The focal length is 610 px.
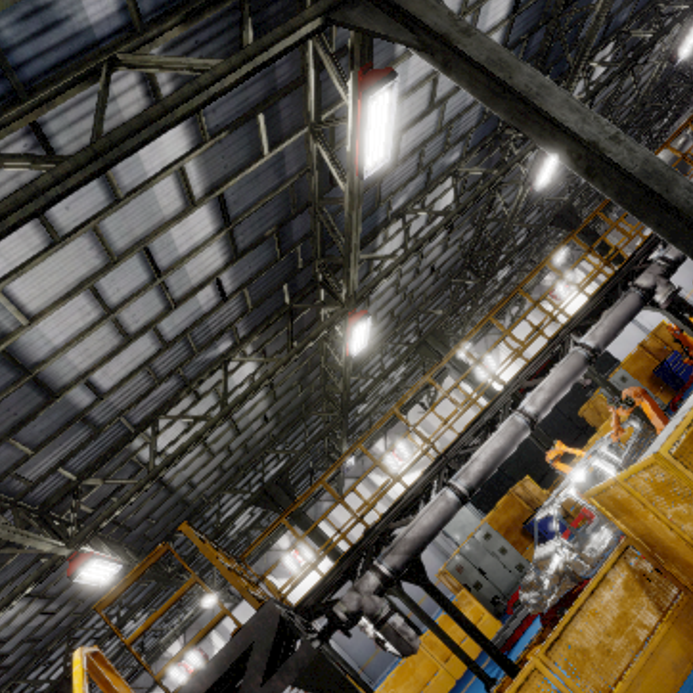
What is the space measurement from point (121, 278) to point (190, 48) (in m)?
3.46

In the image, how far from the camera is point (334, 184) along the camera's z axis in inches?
475

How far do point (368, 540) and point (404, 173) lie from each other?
8.24m

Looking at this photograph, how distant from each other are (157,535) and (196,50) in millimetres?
14630

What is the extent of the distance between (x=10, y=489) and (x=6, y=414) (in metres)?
2.20

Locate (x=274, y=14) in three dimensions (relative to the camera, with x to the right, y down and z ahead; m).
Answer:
(-0.89, -4.22, 8.16)

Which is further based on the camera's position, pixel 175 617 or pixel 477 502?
pixel 175 617

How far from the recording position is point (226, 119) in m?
8.81

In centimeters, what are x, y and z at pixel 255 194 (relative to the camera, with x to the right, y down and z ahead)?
(-149, -251, 1050)

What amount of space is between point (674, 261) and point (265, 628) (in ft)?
37.3

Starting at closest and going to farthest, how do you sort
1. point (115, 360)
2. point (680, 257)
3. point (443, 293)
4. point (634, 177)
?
point (634, 177)
point (115, 360)
point (680, 257)
point (443, 293)

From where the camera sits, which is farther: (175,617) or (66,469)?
(175,617)

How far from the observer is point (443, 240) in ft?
64.3

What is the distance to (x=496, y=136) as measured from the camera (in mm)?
16535

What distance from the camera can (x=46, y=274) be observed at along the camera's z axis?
8280 mm

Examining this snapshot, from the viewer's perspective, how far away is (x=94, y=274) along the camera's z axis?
8902mm

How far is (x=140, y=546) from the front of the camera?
18161 millimetres

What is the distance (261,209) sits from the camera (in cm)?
1092

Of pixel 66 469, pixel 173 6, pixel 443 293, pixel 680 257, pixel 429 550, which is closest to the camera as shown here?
pixel 173 6

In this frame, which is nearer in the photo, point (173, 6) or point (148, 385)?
point (173, 6)

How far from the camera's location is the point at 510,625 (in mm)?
14558

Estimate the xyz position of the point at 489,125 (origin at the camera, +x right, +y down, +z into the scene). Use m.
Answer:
(3.74, -5.70, 16.07)

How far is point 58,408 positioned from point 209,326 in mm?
3166
